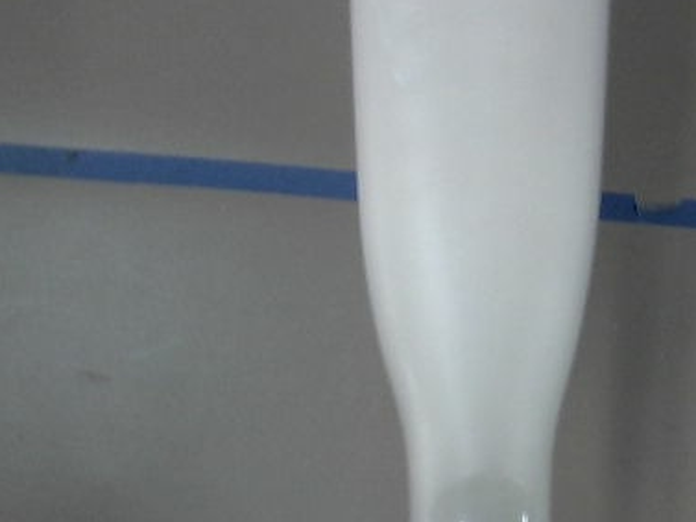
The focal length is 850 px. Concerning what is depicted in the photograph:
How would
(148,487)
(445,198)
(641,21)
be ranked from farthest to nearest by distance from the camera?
(148,487), (641,21), (445,198)

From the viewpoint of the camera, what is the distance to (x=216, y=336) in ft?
0.99

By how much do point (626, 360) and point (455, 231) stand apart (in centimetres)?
19.5

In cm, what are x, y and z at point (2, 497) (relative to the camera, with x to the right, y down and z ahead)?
(-12.3, 8.5, 31.1)

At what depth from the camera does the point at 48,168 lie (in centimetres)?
29.9

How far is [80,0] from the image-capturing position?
0.962ft

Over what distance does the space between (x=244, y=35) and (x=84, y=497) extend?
0.17m

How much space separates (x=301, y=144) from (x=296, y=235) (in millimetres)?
31

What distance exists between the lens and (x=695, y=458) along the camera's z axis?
302mm

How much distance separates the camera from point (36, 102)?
29.7cm

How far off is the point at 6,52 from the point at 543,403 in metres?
0.23

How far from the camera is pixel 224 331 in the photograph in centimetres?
30.3

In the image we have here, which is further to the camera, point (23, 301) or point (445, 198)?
point (23, 301)

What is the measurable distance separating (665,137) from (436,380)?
196 mm

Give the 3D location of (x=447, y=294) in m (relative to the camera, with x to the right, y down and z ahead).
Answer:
(0.015, 0.005, 0.129)

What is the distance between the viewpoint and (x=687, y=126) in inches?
11.46

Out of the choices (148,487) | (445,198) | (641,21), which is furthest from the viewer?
(148,487)

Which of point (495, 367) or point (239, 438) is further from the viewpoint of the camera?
point (239, 438)

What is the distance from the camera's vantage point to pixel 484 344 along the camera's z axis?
5.09 inches

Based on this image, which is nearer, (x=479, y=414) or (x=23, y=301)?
(x=479, y=414)

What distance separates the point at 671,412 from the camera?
30.0 cm

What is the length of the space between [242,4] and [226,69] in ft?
0.07

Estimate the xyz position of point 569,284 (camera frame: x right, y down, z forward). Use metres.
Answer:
(0.035, 0.004, 0.132)
